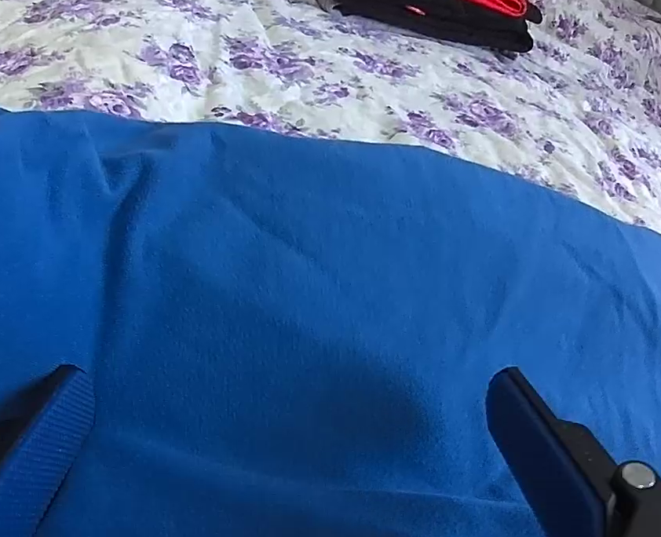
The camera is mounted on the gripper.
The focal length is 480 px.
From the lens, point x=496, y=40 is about 472 millimetres away.
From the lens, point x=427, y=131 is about 286 millimetres away.
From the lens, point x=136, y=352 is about 102 millimetres away.
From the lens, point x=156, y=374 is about 101 millimetres away.
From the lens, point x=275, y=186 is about 137 millimetres away.
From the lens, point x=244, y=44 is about 307 millimetres away.
